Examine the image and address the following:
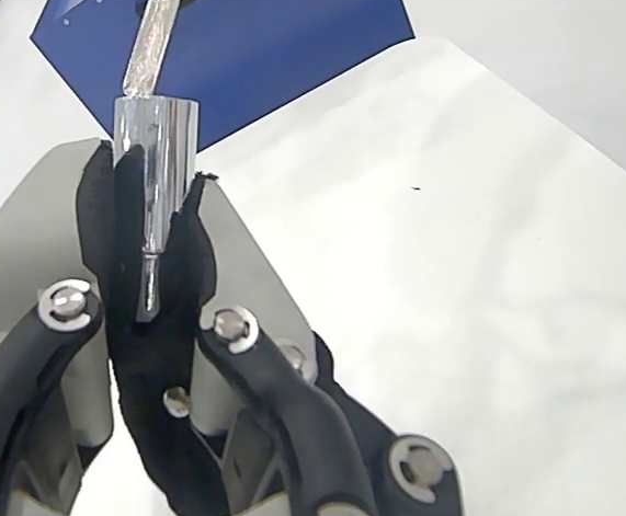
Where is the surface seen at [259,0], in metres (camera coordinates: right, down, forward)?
(-0.055, -0.298, 0.589)

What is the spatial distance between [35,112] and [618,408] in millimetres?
2977

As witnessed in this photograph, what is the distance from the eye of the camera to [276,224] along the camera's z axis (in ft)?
1.680

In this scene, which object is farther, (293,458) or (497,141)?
(497,141)

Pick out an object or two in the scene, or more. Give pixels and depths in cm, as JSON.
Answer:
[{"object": "lock", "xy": [154, 144], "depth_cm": 10.9}, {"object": "key", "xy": [162, 8], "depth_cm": 11.9}]

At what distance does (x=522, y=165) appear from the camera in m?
0.453

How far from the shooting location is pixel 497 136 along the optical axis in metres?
0.481

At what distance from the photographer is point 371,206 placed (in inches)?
19.06

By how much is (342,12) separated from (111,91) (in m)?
0.301

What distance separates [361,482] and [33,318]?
0.167ft

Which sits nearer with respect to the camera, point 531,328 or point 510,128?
point 531,328

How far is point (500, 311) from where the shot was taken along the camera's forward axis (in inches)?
15.28

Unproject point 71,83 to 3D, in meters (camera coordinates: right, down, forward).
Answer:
(-0.297, -0.220, 0.600)

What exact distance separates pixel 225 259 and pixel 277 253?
1.266ft

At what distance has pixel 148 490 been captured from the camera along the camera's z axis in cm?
34.7

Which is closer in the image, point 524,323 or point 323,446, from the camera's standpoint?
point 323,446

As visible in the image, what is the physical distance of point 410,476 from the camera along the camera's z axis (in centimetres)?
8.4

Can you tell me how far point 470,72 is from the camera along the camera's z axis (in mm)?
540
